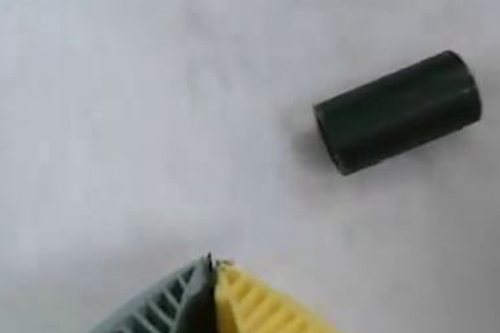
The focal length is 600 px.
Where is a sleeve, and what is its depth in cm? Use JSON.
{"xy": [397, 109], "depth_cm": 13.3}
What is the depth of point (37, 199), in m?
0.15
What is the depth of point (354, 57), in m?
0.15
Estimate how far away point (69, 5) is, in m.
0.16
